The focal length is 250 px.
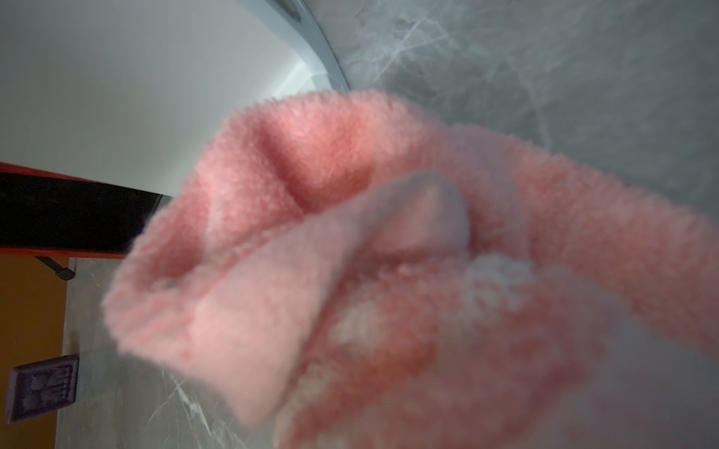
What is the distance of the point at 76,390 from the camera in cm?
35.4

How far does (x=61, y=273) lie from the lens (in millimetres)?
421

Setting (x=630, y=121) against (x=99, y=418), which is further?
(x=99, y=418)

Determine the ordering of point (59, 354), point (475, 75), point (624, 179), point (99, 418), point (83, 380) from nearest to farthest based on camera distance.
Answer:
point (624, 179)
point (475, 75)
point (99, 418)
point (83, 380)
point (59, 354)

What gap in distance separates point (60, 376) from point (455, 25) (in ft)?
1.894

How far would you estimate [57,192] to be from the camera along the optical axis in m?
0.222

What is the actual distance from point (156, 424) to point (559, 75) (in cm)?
33.6

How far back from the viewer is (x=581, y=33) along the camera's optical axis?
0.261ft

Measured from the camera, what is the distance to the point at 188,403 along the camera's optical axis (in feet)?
0.615

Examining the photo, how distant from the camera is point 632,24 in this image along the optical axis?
0.073 m

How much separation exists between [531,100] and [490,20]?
0.116ft

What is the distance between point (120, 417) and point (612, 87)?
1.398 ft

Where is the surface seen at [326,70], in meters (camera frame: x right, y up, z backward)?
(-0.012, 0.067, -0.122)

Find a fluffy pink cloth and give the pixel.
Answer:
(351, 232)

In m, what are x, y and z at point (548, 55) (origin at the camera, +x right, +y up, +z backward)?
(0.066, 0.051, -0.084)

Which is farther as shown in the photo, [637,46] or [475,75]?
[475,75]

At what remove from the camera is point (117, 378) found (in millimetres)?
272

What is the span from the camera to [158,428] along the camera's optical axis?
0.209m
